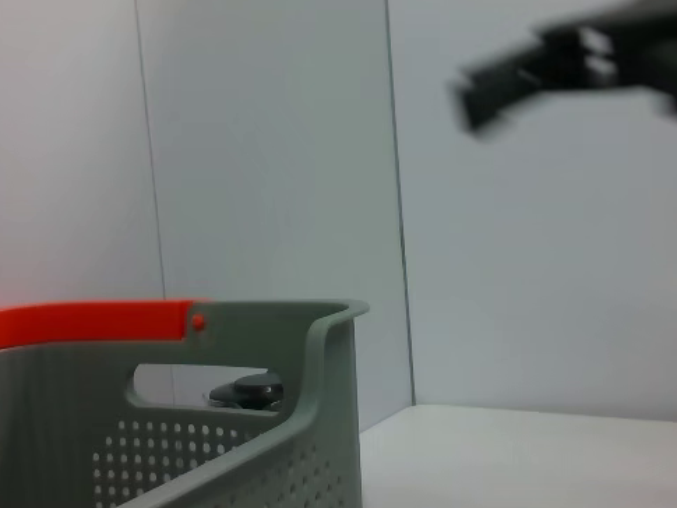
Q1. Please tell me the depth of the surface at (134,464) as seen from the camera. No need to be exact.
A1. Around 50 centimeters.

Q2. Please tell me the depth of the surface at (419,193) as seen from the camera. No need to be exact.
A2. Around 93 centimeters.

Q3. Please tell me the depth of the surface at (504,388) as seen from the camera. No need to be exact.
A3. Around 92 centimeters.

Q4. Please tell me the depth of the surface at (126,228) as seen from the camera. No need to be exact.
A4. Around 60 centimeters.

